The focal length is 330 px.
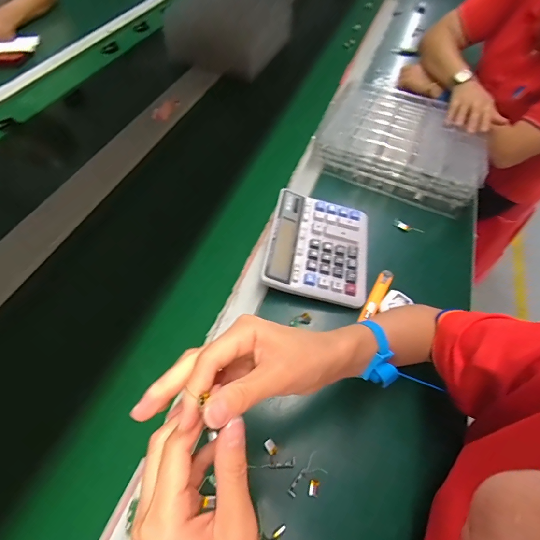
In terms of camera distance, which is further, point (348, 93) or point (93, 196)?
point (348, 93)

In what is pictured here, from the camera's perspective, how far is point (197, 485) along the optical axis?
228 millimetres

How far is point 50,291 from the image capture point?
596 millimetres

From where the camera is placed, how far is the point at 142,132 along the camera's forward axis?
2.237 feet

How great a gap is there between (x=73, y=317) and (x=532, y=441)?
0.673 meters

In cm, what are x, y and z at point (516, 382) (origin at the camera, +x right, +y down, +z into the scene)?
(19.9, 9.1, 26.6)

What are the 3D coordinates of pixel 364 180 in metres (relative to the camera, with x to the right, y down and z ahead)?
(0.179, -0.170, 0.626)

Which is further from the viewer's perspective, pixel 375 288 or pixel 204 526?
pixel 375 288

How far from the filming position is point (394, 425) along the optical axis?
0.385 metres

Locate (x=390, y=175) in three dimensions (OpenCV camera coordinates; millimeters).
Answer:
(218, -172, 599)

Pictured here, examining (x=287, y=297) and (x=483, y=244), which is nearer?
(x=287, y=297)

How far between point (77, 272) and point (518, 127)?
0.916 meters

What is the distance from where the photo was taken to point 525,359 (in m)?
0.269

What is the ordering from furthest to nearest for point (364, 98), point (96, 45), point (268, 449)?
1. point (96, 45)
2. point (364, 98)
3. point (268, 449)

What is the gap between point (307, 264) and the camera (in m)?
0.495

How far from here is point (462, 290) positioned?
639 millimetres

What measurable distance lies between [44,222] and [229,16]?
28.26 inches

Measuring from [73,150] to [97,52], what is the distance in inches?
15.24

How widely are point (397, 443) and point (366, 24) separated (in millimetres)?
1338

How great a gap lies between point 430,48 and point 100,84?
0.887 meters

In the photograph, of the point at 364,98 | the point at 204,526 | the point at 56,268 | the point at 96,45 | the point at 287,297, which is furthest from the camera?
the point at 96,45

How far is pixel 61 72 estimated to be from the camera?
0.914 meters

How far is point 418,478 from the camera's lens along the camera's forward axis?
369 millimetres
